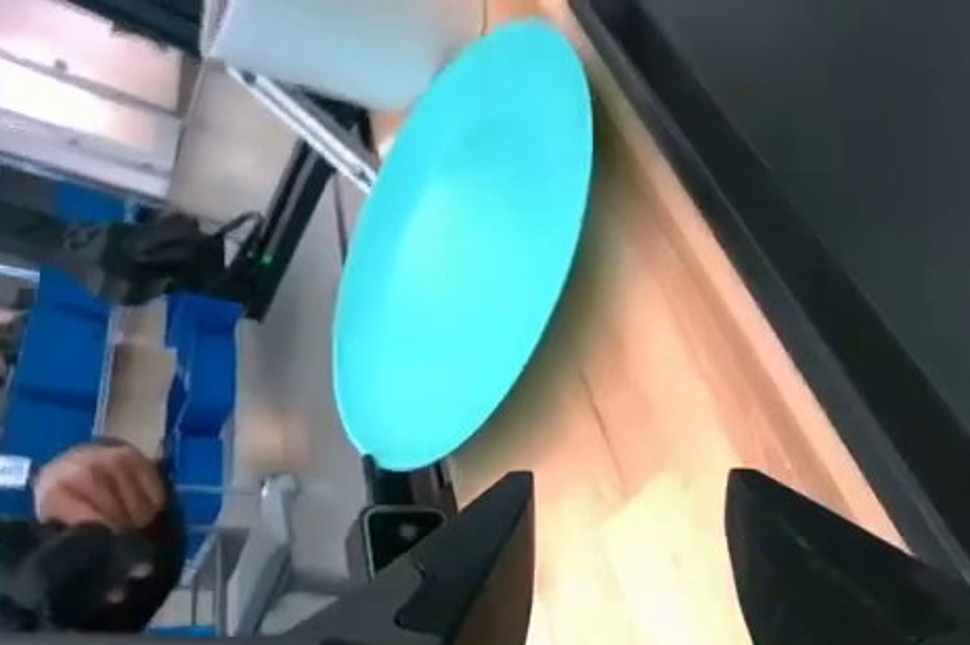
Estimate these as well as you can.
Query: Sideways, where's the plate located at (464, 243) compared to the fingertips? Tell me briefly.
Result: About 68 mm left.
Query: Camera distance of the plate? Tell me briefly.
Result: It's about 395 mm away.
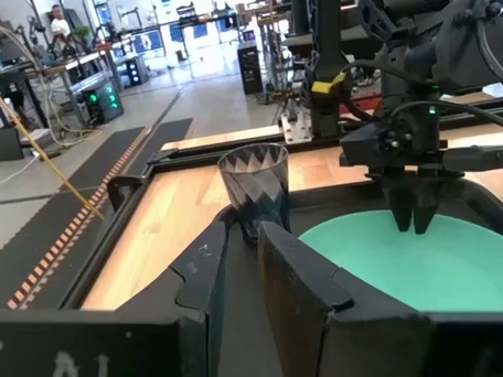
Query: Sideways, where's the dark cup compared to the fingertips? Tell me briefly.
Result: About 47 mm right.
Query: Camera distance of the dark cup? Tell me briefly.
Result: It's about 442 mm away.
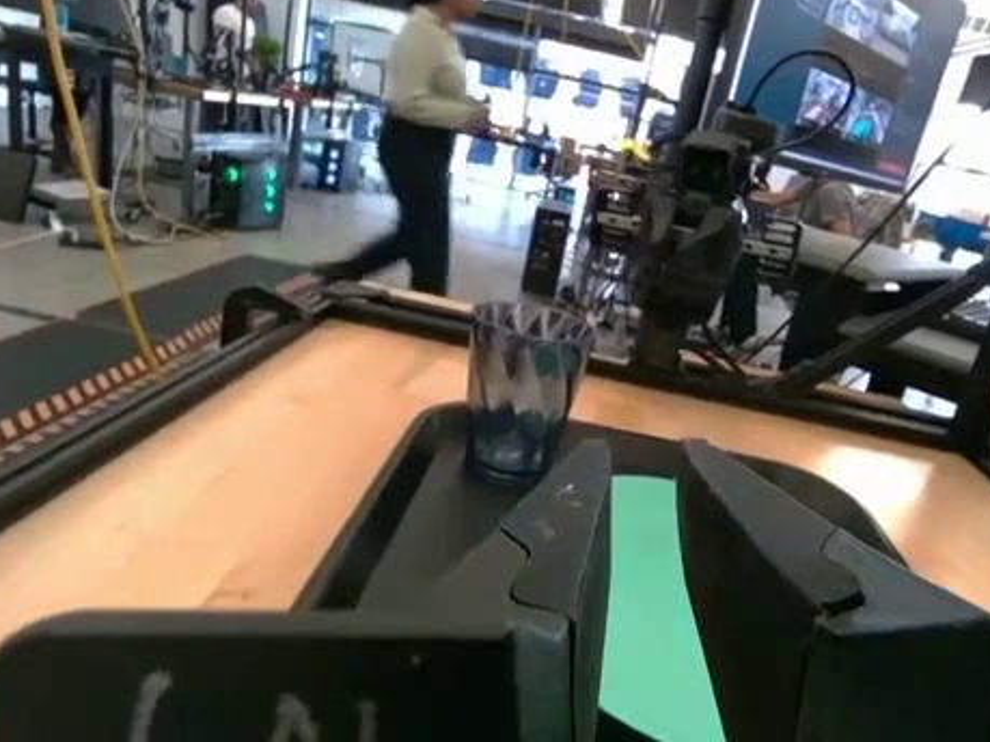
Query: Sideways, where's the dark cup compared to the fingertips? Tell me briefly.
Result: About 42 mm left.
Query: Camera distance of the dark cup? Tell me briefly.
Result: It's about 475 mm away.
